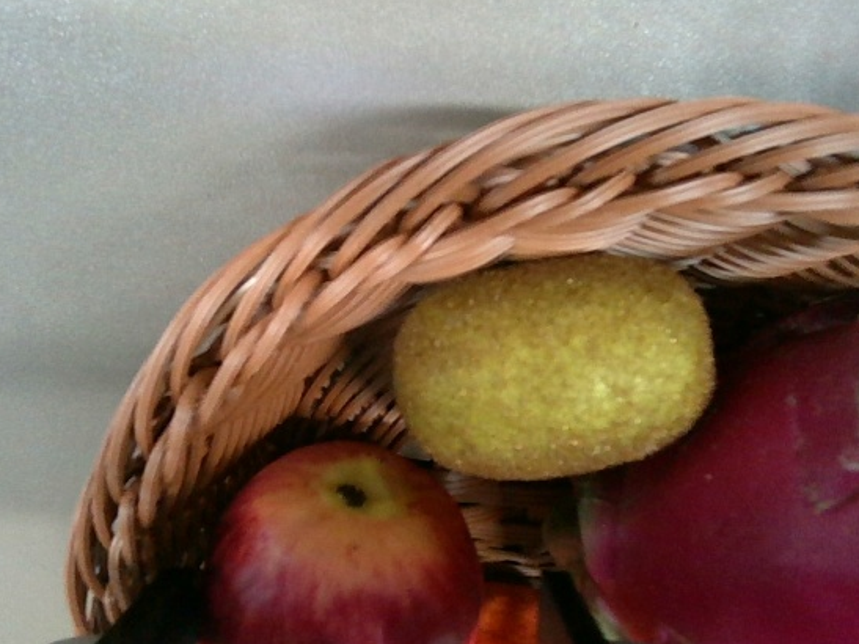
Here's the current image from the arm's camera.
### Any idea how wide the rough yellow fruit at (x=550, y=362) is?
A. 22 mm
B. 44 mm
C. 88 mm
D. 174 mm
B. 44 mm

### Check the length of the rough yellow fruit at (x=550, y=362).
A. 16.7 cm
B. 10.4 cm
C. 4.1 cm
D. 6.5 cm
D. 6.5 cm

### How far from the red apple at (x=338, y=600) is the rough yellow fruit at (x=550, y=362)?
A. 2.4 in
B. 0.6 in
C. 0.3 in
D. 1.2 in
A. 2.4 in

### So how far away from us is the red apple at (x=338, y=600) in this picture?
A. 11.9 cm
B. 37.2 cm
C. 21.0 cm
A. 11.9 cm

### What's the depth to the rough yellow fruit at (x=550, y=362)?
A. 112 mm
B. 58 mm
A. 112 mm

